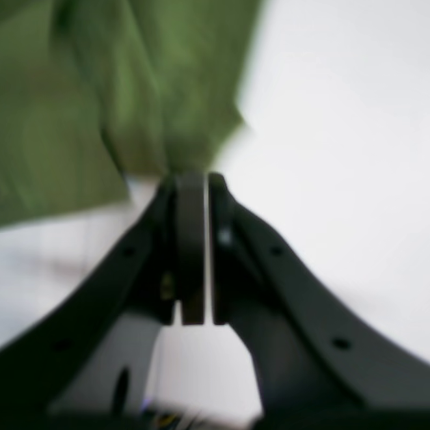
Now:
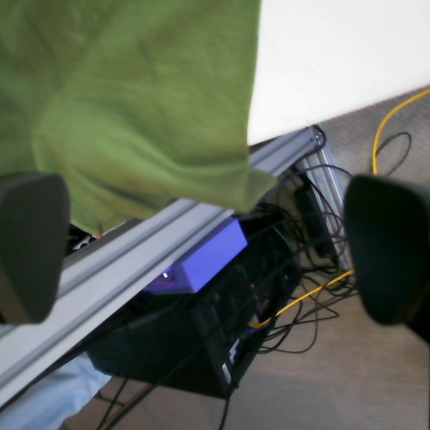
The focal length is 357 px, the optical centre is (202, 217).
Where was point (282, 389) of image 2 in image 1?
out of view
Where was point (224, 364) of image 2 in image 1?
out of view
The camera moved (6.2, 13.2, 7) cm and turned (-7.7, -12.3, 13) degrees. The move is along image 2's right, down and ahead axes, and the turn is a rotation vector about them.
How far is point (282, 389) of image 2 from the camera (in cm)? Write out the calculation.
Match in image 1: out of view, so can't triangulate
Estimated depth: about 126.7 cm
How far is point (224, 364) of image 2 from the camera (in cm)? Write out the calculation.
Match in image 1: out of view, so can't triangulate
Estimated depth: about 71.4 cm
